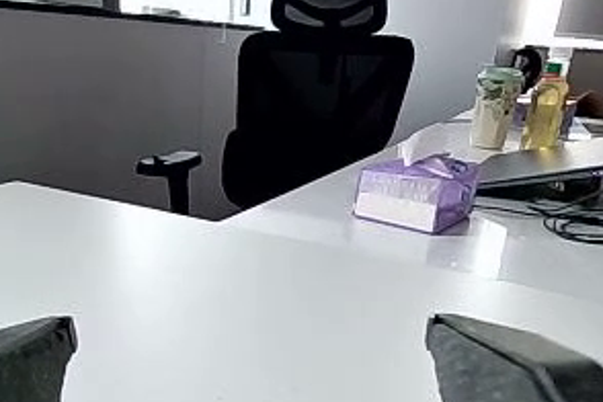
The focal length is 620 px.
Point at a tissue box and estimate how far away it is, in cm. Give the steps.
Location: (425, 195)
Endpoints: (362, 177), (472, 202)
Apparent span = sqrt((472 - 362)^2 + (202 - 177)^2) = 113 px
Physical span: about 12.4 cm
Distance = focal length * physical span / apparent span = 620 * 12.4 / 113 = 68.0 cm
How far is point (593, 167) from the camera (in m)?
0.752
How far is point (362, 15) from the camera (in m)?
1.595
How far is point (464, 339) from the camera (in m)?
0.086
